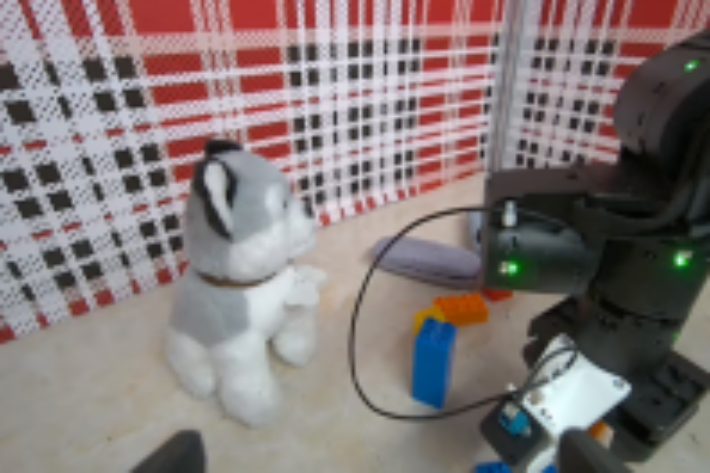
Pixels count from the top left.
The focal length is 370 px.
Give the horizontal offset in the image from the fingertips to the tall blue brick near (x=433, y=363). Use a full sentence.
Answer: Measured left/right from the fingertips, the tall blue brick near (x=433, y=363) sits 53 millimetres right.
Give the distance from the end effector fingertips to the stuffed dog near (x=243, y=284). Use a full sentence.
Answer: The stuffed dog near (x=243, y=284) lies roughly 265 millimetres from the fingertips.
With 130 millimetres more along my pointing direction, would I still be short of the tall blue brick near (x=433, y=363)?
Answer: yep
